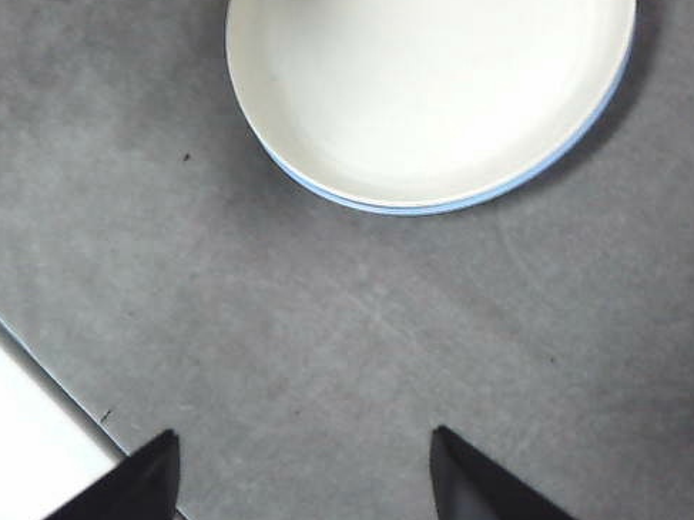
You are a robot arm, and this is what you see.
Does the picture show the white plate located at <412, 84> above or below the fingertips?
above
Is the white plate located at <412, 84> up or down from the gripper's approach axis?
up
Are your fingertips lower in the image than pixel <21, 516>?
no
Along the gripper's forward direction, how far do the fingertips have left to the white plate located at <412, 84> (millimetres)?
255
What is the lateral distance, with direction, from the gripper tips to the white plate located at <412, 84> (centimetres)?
5.8 to the right
